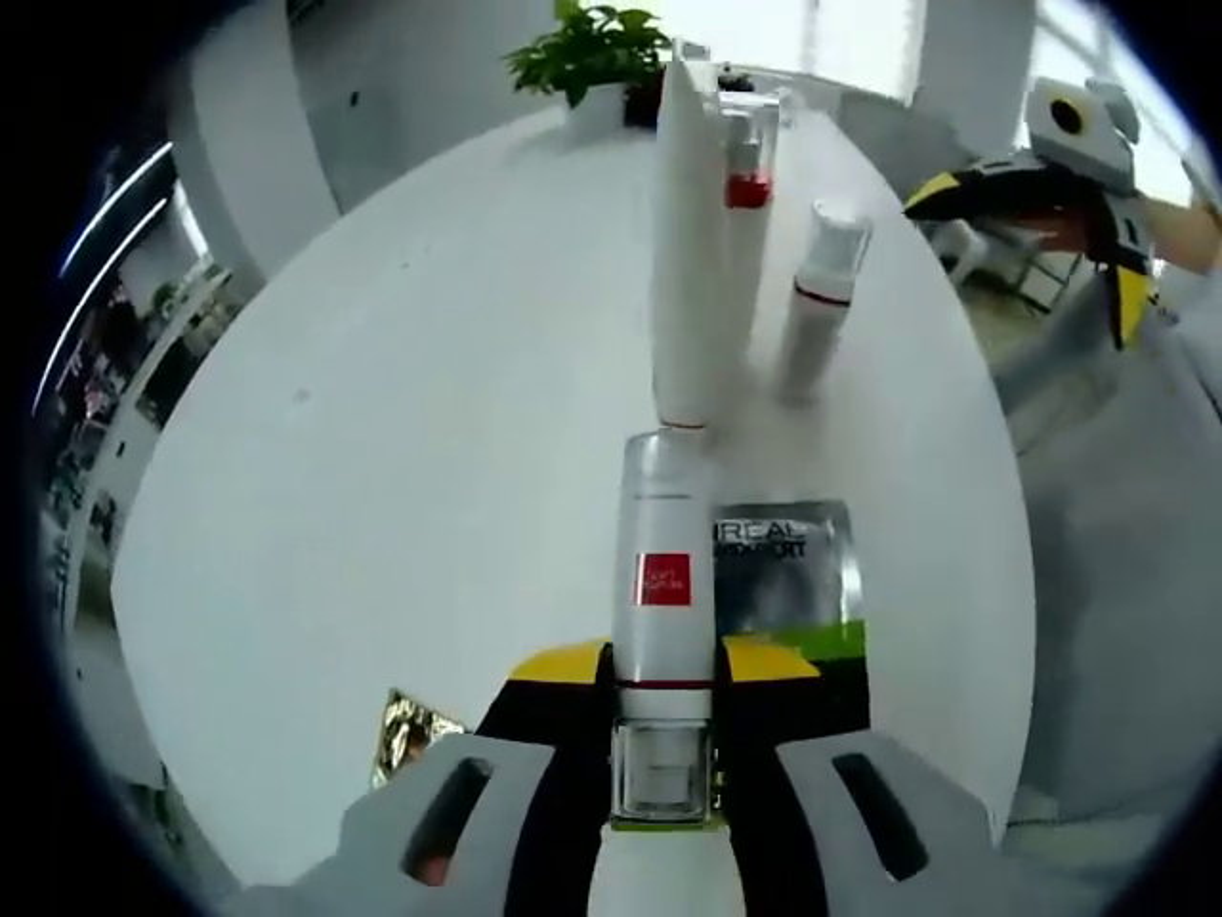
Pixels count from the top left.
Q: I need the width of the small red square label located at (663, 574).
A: Just about 1.5 cm.
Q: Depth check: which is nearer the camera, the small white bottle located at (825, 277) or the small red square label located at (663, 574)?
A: The small red square label, by the look of it.
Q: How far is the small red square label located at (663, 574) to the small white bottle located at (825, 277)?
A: Best guess: 14.1 cm.
